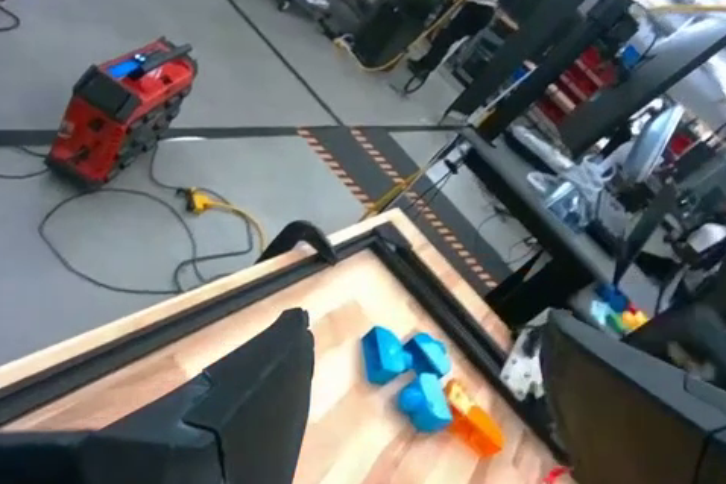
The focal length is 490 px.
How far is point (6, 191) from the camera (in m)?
1.392
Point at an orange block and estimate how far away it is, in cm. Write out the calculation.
Pixel: (473, 428)
Edge pixels: (446, 397), (495, 451)
Apparent span = √((495 − 446)² + (451 − 397)²) = 73 px
True span ≈ 9.5 cm
Distance = focal length × true span ÷ apparent span = 490 × 9.5 ÷ 73 = 63.8 cm
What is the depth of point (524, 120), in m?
1.314
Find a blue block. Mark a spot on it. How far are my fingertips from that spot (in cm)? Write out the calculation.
Where the fingertips would meet: at (429, 332), depth ≈ 11.0 cm
Blue block: at (421, 401), depth ≈ 57.9 cm
Forward = object depth − fingertip depth = 57.9 − 11.0 = 46.9 cm
Right of the fingertips ≈ 3.4 cm
Down from the fingertips ≈ 16.4 cm
Straight-line distance = √(forward² + right² + down²) = √(46.9² + 3.4² + 16.4²) = 49.8 cm
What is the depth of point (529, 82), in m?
1.103
